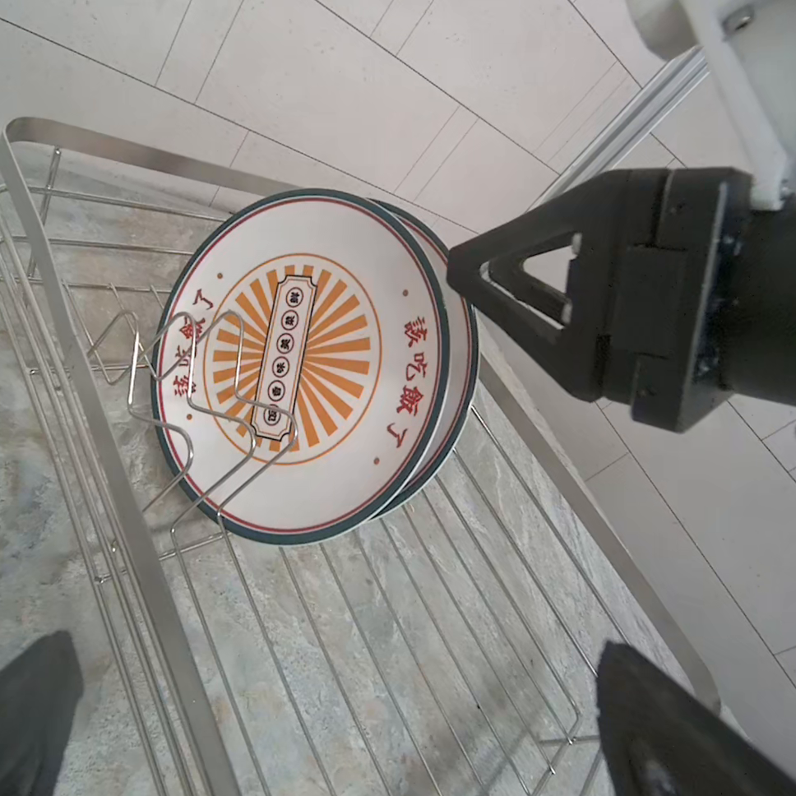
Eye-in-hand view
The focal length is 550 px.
1. Whether the white plate seen at (464, 372) is to the gripper's right.
yes
2. left or right to line up w/ the dish rack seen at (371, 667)? Reply in plain English.
Right.
3. How much up-down offset separates the dish rack from the TCP's approach line in the tool frame (cm)? A rough figure will do. Reply in plain English.
Shift 22cm down to line up.
4. Distance from the jaw tips to the white plate seen at (464, 372) along the approach axis (cm)? A rough figure will do. Reply in plain English.
Around 18cm to go.
5. camera to the dish rack distance pls
(Unit: cm) A rough figure will do. Reply in plain English.
About 33cm from the camera.
